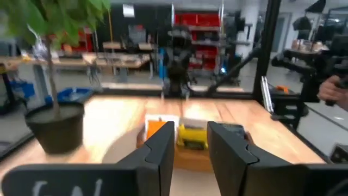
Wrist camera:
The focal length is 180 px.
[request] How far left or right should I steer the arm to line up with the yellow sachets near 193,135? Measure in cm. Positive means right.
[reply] +3
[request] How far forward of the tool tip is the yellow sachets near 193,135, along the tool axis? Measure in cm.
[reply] 22
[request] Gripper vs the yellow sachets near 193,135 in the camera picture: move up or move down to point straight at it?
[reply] down
